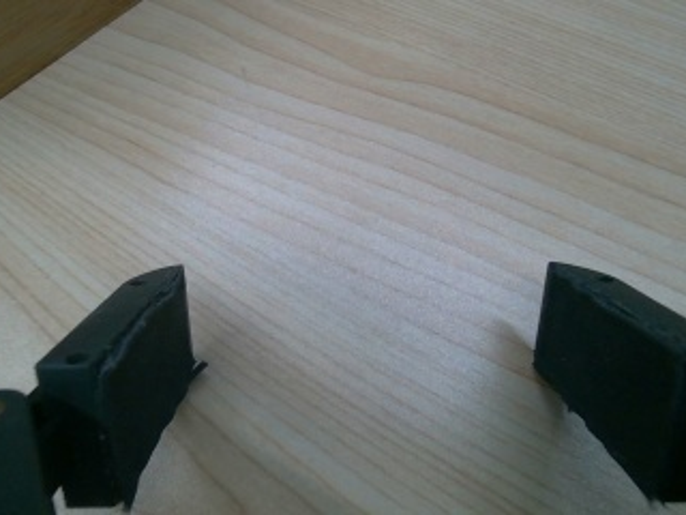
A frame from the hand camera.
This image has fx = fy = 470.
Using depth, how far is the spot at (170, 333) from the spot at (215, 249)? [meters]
About 0.041 meters.

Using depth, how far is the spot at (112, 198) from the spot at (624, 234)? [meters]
About 0.134 meters.

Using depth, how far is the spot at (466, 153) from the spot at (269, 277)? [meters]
About 0.066 meters.

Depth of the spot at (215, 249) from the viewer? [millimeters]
About 115 millimeters.

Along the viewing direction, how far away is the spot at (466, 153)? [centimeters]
About 13.3 centimeters.

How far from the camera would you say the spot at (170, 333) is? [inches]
About 3.0 inches.

